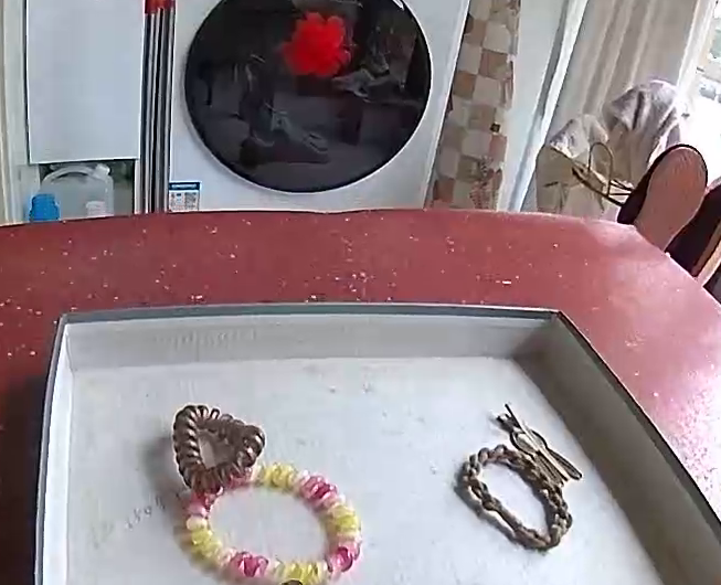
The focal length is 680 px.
est. distance the spot at pixel x=626, y=95 to the brown heart clip at x=216, y=444 (inches): 43.5
camera-to-spot at pixel x=158, y=76 distance (inches): 42.0
the washing machine at x=314, y=57 depth from viewpoint (inches): 51.3
nearest pick (the brown heart clip at x=216, y=444, the spot at pixel x=469, y=222): brown heart clip at x=216, y=444
est. distance the spot at pixel x=568, y=306 to the washing machine at x=314, y=57 (inches): 37.8
